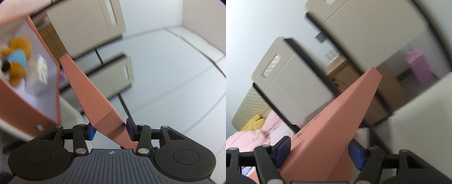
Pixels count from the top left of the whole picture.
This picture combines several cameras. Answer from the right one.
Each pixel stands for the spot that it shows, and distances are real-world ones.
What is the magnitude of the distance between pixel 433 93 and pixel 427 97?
27 millimetres

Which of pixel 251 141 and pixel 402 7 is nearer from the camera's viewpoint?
pixel 402 7

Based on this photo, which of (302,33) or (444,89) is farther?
(302,33)

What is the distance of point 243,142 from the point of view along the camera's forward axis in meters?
1.018

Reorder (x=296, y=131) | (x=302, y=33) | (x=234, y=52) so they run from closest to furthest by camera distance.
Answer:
(x=296, y=131)
(x=302, y=33)
(x=234, y=52)

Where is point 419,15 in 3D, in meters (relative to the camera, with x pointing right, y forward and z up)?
(0.266, 0.384, 0.250)

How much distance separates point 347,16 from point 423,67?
811mm

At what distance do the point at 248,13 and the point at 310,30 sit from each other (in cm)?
75.3

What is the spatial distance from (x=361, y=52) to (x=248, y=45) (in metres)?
1.476

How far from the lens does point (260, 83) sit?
0.638 meters

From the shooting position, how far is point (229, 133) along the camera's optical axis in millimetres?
2194

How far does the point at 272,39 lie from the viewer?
4.420 feet

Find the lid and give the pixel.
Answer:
[337, 128]

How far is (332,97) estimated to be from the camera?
1.895 ft

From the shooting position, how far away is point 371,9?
414 millimetres

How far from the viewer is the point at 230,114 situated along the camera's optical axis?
1941 millimetres

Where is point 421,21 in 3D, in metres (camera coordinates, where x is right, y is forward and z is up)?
(0.271, 0.390, 0.231)

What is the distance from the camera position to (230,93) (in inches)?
68.52
